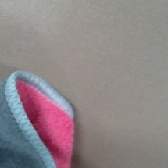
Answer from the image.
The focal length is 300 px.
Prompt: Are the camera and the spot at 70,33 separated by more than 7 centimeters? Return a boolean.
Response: true

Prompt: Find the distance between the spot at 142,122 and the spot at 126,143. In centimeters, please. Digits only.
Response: 1.3

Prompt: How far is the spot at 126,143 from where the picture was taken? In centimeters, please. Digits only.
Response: 16.3

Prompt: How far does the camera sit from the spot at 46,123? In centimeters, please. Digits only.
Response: 15.3

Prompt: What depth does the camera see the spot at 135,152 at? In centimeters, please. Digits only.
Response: 16.3

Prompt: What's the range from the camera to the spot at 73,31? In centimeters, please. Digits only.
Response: 16.1

